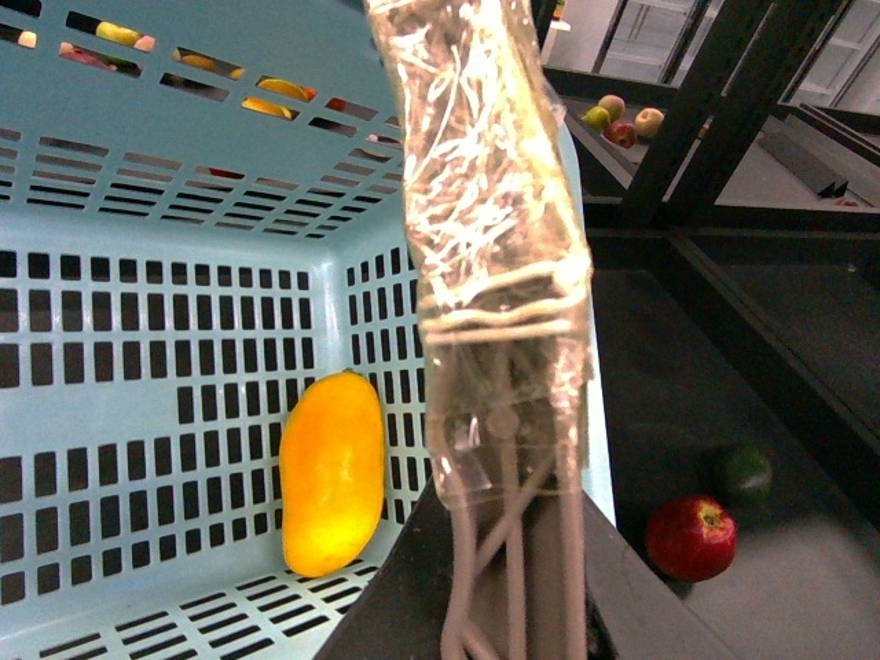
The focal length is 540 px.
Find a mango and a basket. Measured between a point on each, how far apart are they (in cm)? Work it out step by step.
Mango: at (332, 475), depth ≈ 29.6 cm
Basket: at (138, 344), depth ≈ 30.2 cm
Gap in the image plane ≈ 13.1 cm
Depth gap = 30.2 - 29.6 = 0.6 cm
Distance = √(gap in the image plane² + depth gap²) = √(13.1² + 0.6²) = 13.1 cm
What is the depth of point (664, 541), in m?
0.530
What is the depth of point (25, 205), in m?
0.268
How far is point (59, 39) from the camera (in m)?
0.162
